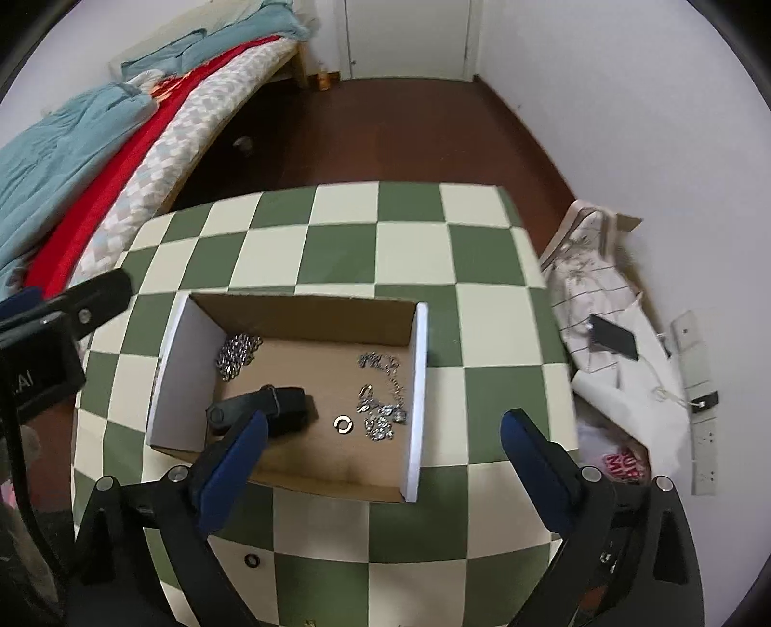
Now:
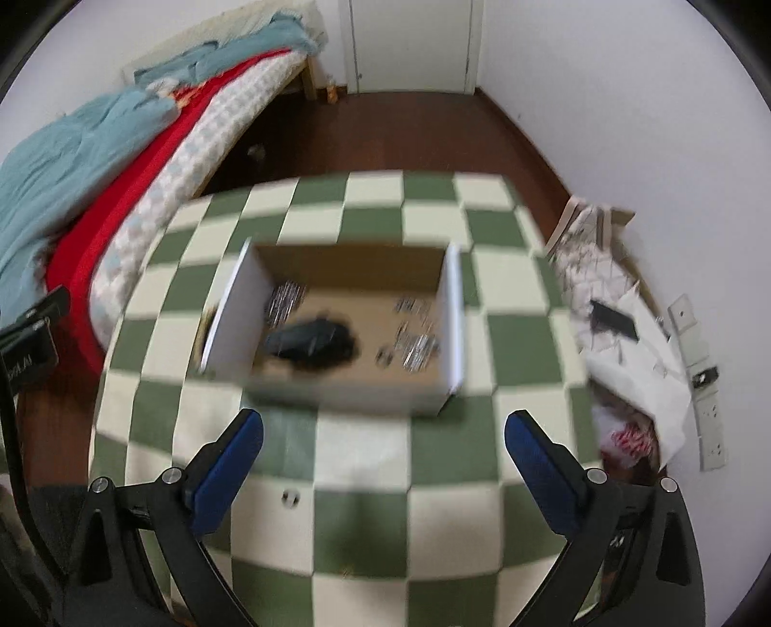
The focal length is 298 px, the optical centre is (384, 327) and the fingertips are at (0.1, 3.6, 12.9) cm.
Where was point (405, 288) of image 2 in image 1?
[372, 342]
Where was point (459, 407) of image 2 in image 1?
[426, 483]
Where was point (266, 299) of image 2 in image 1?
[216, 350]
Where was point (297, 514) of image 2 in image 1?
[259, 575]
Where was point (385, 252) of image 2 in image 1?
[346, 305]
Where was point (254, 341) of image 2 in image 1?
[205, 399]
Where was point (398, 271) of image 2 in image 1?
[362, 325]
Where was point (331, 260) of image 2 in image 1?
[285, 311]
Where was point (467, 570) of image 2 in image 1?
out of view
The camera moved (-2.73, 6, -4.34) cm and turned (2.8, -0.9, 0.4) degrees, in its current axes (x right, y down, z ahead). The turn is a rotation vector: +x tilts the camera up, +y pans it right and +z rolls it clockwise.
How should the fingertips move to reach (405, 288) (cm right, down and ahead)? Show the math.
In image 1: (372, 342)
Lens distortion: small
Without the rotation = (372, 342) rotated by (-2.8, 0.9, -0.4) degrees = (377, 357)
Shift in y = 357 − 288 = 69 px
Pixels from centre = 357 − 327 = 30 px
Depth = (focal length × move down − pixels from centre × move ahead) / shift = (298 × 6 − 30 × (-4.34)) / 69 = (1788 − (-130.2)) / 69 = 1918.2 / 69 = 27.8 cm
Right of the camera = (x − centre x) × depth / focal length = (405 − 384) × 27.8 / 298 = 2.0 cm
Down from the camera = (y − centre y) × depth / focal length = (288 − 327) × 27.8 / 298 = -3.6 cm
Offset = (right, down, depth) − fingertips = (2.0, -3.6, 27.8) − (0.1, 3.6, 12.9) = (1.9, -7.2, 14.9) cm
Between the fingers? no
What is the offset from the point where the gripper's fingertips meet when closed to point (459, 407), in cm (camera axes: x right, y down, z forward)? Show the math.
In image 1: (426, 483)
Lens distortion: too large to triangulate
Estimated depth ≈ 24.0 cm
Right of the camera ≈ 6.4 cm
Down from the camera ≈ 6.7 cm
Offset = (right, down, depth) − fingertips = (6.4, 6.7, 24.0) − (0.1, 3.6, 12.9) = (6.3, 3.1, 11.1) cm
Between the fingers? no
